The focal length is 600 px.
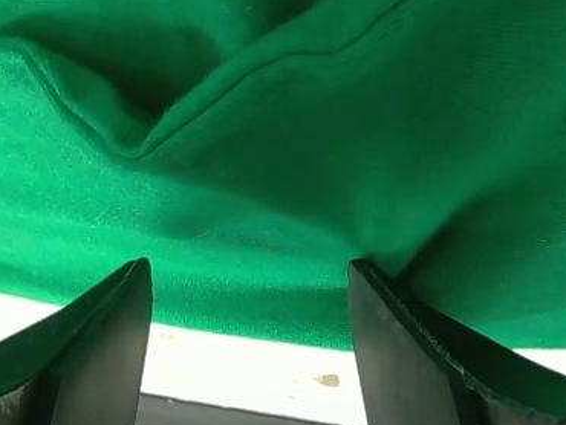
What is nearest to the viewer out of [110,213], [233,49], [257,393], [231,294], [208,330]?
[233,49]

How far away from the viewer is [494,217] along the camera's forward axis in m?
0.116

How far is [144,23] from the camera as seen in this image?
0.352 ft

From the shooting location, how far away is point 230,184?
0.132 meters

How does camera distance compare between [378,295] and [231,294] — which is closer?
[378,295]

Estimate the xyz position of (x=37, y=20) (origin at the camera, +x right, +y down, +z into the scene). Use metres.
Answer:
(-0.048, -0.038, 0.114)

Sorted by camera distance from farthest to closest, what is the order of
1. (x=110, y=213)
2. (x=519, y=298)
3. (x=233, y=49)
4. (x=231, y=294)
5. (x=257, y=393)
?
1. (x=257, y=393)
2. (x=231, y=294)
3. (x=110, y=213)
4. (x=519, y=298)
5. (x=233, y=49)

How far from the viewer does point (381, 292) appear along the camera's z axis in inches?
4.70

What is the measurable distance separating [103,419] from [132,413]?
24 mm

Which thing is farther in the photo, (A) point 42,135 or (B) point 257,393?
(B) point 257,393

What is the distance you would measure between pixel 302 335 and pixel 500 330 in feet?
0.212

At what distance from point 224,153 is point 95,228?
6.4 centimetres

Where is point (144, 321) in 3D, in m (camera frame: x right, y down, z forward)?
(-0.032, 0.025, 0.137)

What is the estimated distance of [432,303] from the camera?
5.70 inches

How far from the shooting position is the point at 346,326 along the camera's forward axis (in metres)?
0.176

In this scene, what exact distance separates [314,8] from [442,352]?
5.4cm

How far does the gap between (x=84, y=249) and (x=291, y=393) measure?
0.416 ft

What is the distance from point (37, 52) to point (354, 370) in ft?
0.510

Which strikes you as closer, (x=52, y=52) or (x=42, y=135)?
(x=52, y=52)

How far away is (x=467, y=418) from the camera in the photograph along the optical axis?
7.0cm

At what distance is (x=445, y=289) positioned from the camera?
0.138 meters

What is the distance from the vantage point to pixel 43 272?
21.8 cm

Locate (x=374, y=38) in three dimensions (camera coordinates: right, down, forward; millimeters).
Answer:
(14, -26, 91)
